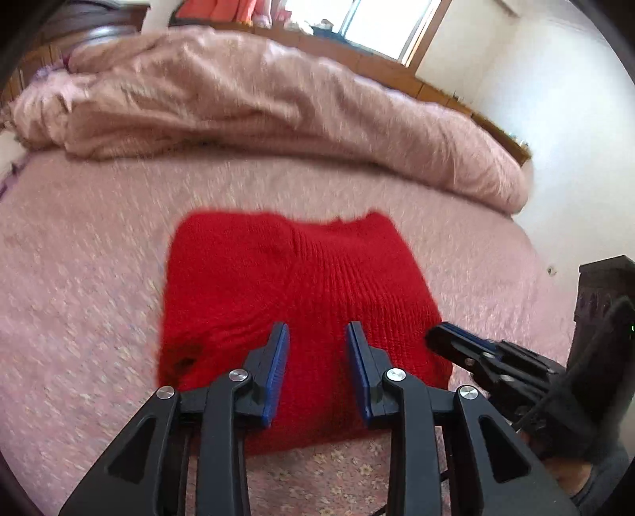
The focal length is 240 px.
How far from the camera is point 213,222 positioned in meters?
0.18

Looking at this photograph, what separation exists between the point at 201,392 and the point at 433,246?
39.2 centimetres

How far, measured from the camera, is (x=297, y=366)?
125 millimetres

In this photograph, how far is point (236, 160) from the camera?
352 millimetres

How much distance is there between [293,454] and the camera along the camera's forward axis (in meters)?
0.14

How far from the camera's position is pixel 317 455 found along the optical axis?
5.87 inches

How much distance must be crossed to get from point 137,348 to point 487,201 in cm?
82.4

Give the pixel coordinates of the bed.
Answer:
(79, 278)

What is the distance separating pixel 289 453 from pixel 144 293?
0.19 meters

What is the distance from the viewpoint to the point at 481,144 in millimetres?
541

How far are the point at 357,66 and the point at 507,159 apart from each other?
156.5 cm

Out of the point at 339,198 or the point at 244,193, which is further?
the point at 339,198

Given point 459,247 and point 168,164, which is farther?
point 459,247

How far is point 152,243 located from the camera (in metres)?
0.22

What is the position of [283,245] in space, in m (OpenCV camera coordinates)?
(-0.026, -0.016, 0.177)

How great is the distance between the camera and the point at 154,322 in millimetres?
175

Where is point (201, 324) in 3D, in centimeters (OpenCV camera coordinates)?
(-6.5, 3.2, 12.2)

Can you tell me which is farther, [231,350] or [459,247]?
[459,247]
